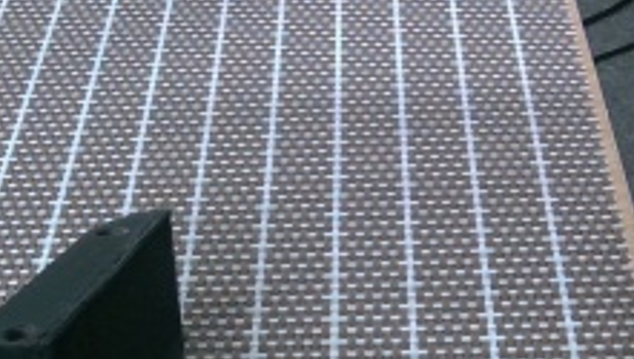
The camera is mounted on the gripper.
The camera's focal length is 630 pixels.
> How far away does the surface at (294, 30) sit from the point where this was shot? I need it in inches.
approx. 5 in
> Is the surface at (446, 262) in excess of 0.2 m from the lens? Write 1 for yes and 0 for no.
0
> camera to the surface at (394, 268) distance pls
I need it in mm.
approx. 107 mm
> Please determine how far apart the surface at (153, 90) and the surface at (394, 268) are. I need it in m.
approx. 0.06 m
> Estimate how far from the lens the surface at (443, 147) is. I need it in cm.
approx. 12 cm
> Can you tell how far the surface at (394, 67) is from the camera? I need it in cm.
approx. 13 cm
